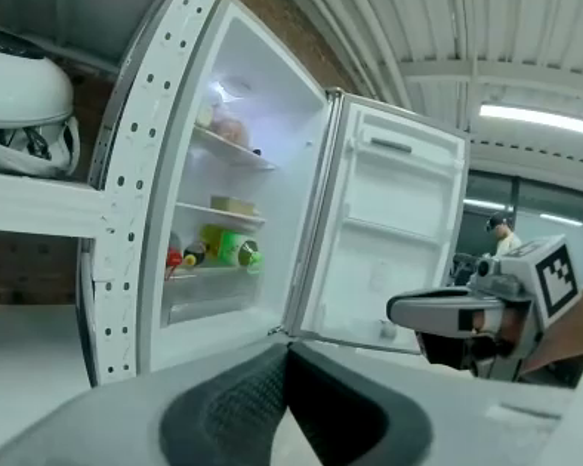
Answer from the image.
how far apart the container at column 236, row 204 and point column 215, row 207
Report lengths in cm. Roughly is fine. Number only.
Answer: 9
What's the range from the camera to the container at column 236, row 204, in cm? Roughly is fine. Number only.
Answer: 68
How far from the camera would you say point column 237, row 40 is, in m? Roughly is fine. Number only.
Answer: 0.43
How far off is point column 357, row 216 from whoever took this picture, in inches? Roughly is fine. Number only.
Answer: 26
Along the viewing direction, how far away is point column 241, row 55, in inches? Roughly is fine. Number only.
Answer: 19
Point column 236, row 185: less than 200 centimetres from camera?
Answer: Yes
